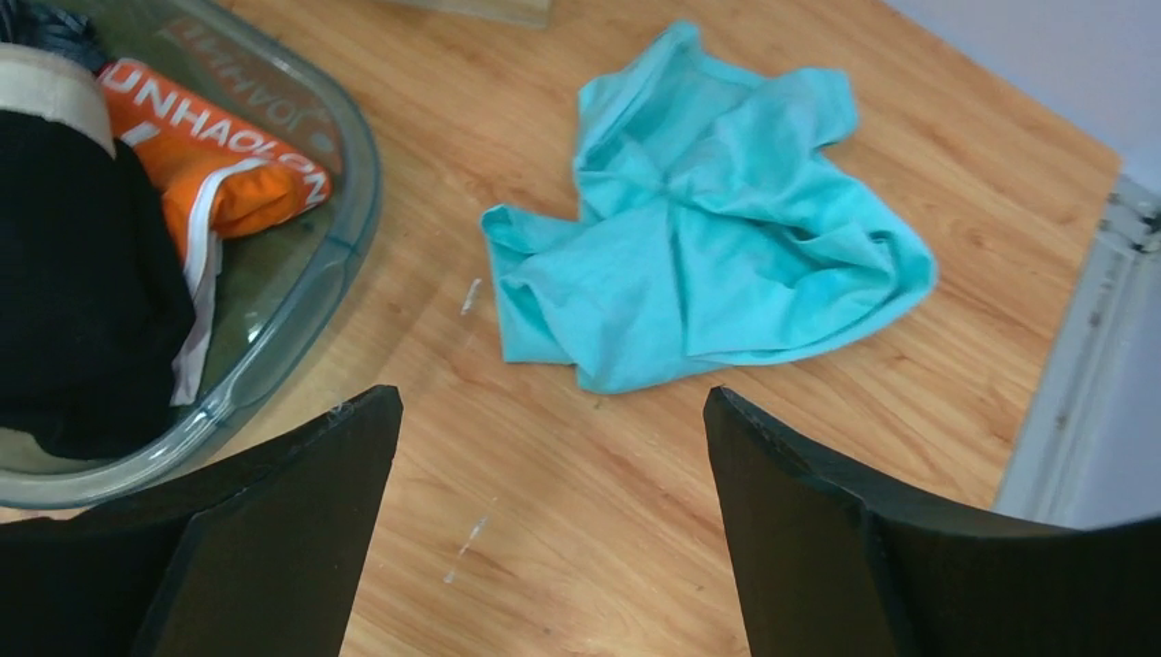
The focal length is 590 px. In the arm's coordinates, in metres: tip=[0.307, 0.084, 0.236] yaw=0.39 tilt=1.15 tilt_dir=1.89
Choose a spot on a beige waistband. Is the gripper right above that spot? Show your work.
Beige waistband: pixel (49, 89)
Where the gripper would land: (508, 454)
Gap right in the image ≈ -0.218 m
Gap up in the image ≈ 0.153 m
Image right, in the arm's axes = (cos(yaw), sin(yaw)) = (cos(0.39), sin(0.39)) = (0.925, 0.380)
Image up, in the arm's axes = (-sin(yaw), cos(yaw)) = (-0.380, 0.925)
Move = gap right * image right + gap up * image up = -0.218 * (0.925, 0.380) + 0.153 * (-0.380, 0.925) = (-0.260, 0.059) m
Target = tip + move = (0.307, 0.084) + (-0.260, 0.059) = (0.047, 0.143) m
Length of the move = sqrt((-0.260)^2 + 0.059^2) = 0.267 m
Lined up (within 0.02 m)? 0.267 >= 0.02, so no
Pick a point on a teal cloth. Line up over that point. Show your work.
Teal cloth: pixel (735, 260)
Where the gripper would land: (508, 454)
Gap right in the image ≈ 0.137 m
Gap up in the image ≈ 0.120 m
Image right, in the arm's axes = (cos(yaw), sin(yaw)) = (cos(0.39), sin(0.39)) = (0.925, 0.380)
Image up, in the arm's axes = (-sin(yaw), cos(yaw)) = (-0.380, 0.925)
Move = gap right * image right + gap up * image up = 0.137 * (0.925, 0.380) + 0.120 * (-0.380, 0.925) = (0.081, 0.163) m
Target = tip + move = (0.307, 0.084) + (0.081, 0.163) = (0.388, 0.247) m
Length of the move = sqrt(0.081^2 + 0.163^2) = 0.182 m
Lined up to begin with (within 0.02 m)? 0.182 >= 0.02, so no
